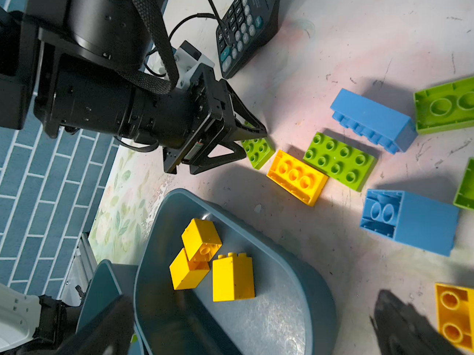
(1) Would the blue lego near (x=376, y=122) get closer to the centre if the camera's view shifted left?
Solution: no
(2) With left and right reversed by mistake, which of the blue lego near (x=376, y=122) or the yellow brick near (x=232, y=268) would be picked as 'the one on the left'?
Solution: the blue lego
